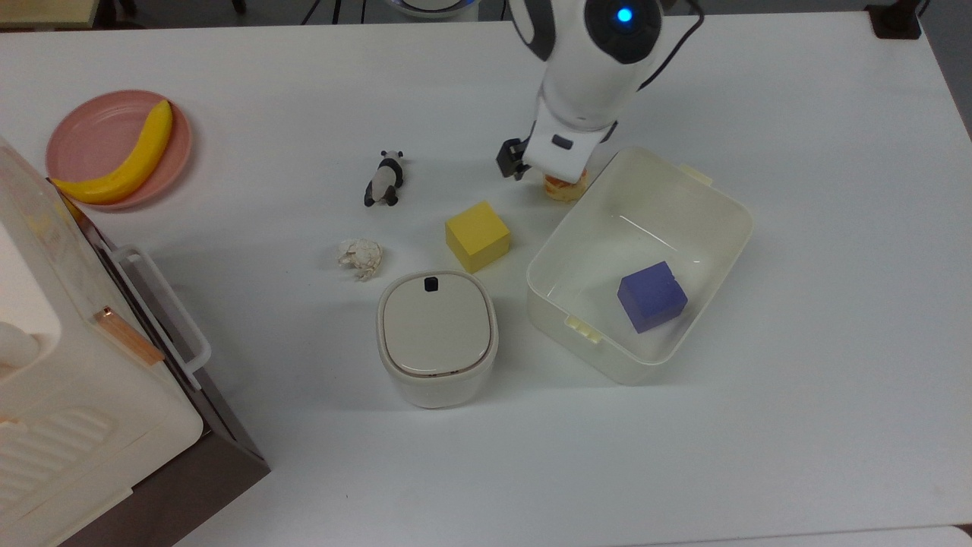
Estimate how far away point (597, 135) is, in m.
0.69
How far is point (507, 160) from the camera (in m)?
0.81
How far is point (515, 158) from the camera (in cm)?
79.4
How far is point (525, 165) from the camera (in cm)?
83.6
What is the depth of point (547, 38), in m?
0.62
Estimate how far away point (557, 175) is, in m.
0.70
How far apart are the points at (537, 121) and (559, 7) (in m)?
0.12
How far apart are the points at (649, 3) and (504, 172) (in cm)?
30.8
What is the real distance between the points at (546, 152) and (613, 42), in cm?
15.5
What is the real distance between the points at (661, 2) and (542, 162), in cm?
18.9
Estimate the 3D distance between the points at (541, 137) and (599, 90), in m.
0.10
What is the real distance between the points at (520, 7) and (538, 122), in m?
0.11
